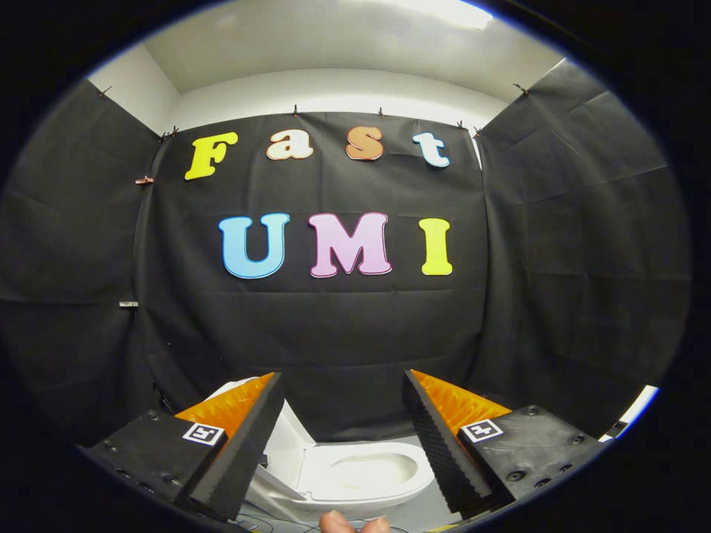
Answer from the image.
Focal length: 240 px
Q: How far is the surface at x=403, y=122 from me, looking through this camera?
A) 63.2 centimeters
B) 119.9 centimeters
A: B) 119.9 centimeters
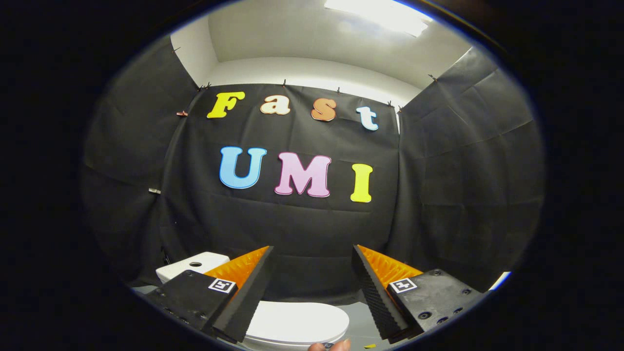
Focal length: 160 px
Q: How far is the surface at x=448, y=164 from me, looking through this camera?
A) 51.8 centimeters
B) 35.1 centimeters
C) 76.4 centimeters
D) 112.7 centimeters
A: C) 76.4 centimeters
